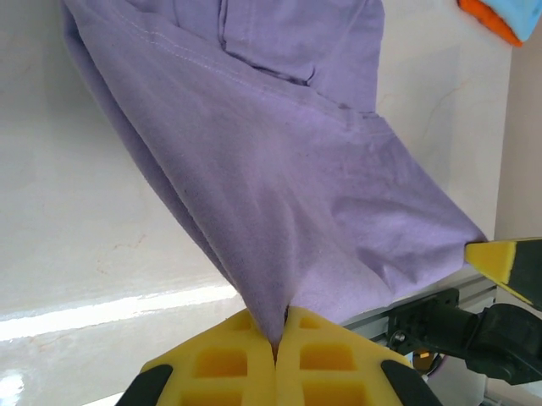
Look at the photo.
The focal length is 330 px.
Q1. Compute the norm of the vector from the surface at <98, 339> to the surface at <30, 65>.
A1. 17.3 cm

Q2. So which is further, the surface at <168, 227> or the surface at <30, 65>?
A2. The surface at <168, 227>

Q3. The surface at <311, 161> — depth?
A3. 29.6 cm

